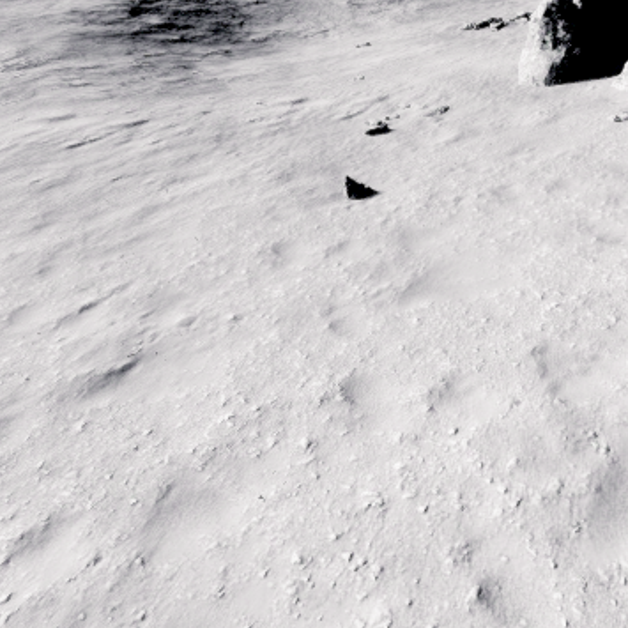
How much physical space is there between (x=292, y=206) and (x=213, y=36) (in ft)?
93.9

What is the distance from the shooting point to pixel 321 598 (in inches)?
179

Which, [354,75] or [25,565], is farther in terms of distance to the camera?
[354,75]

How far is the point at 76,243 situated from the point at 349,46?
2689cm

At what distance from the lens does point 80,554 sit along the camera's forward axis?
18.2 feet

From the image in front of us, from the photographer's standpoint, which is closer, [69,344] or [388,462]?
[388,462]

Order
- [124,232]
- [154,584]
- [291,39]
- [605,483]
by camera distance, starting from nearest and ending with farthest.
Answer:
[605,483] → [154,584] → [124,232] → [291,39]

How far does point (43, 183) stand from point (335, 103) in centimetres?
968

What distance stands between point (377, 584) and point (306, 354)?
10.9 ft

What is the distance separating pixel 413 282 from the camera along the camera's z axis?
8232 mm

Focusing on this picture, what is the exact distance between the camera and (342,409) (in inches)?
247

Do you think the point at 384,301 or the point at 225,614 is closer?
the point at 225,614

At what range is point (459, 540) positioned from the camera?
4596mm

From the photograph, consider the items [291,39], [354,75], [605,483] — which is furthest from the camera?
[291,39]

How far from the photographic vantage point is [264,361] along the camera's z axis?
24.2 feet

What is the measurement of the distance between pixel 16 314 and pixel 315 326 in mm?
4998

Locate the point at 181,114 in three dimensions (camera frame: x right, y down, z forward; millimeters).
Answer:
(-4306, -6731, 19906)

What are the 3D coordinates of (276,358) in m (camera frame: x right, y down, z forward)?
(-0.43, 0.56, 7.40)

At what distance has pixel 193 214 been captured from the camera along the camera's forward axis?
473 inches

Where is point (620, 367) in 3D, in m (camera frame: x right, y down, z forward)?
(3.30, 0.58, 5.68)

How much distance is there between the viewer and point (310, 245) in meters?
9.93

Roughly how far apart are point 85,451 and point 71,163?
11.7m

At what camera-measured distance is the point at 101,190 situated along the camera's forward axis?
46.2 ft
